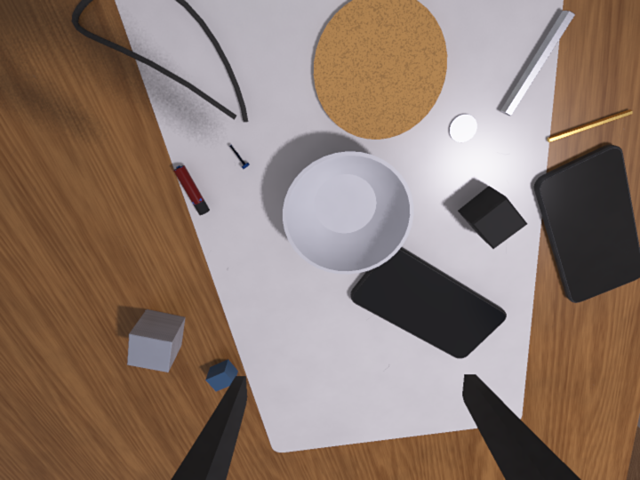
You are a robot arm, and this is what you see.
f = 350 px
Q: Should the hand be moved left or right to match up with the coaster near x=380, y=67?
A: Right.
Q: Lateral shift needed to align the end effector with the bolt?
A: Left: 7.9 cm.
Q: how far do the fingers have to go forward to get to the phone near x=428, y=304
A: Around 22.6 cm.
Q: Calculate the gripper-frame translation, excluding approach, that aligns the gripper with the coin near x=462, y=128.
A: Right: 10.6 cm, up: 10.0 cm.
